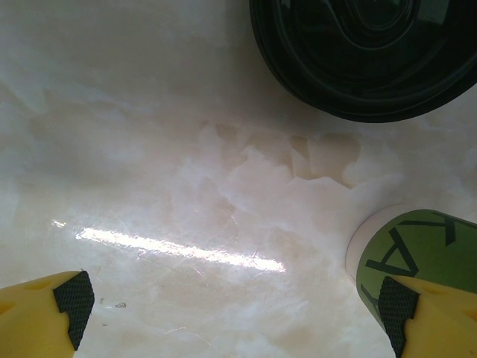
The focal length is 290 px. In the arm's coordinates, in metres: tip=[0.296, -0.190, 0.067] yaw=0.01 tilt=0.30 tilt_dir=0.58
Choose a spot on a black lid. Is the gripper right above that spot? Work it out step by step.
Black lid: at (376, 61)
Spot straight below the gripper: (207, 219)
Offset right in the image: about 0.065 m
Offset up in the image: about 0.072 m
Image right, in the arm's axes = (cos(yaw), sin(yaw)) = (cos(0.01), sin(0.01)) = (1.000, 0.010)
Image up, in the arm's axes = (-sin(yaw), cos(yaw)) = (-0.010, 1.000)
Move = offset right * image right + offset up * image up = 0.065 * (1.000, 0.010) + 0.072 * (-0.010, 1.000) = (0.064, 0.073) m
Target = tip + move = (0.296, -0.190) + (0.064, 0.073) = (0.360, -0.117) m
Length of the move = sqrt(0.064^2 + 0.073^2) = 0.097 m
Lined up (within 0.02 m)? 0.097 >= 0.02, so no
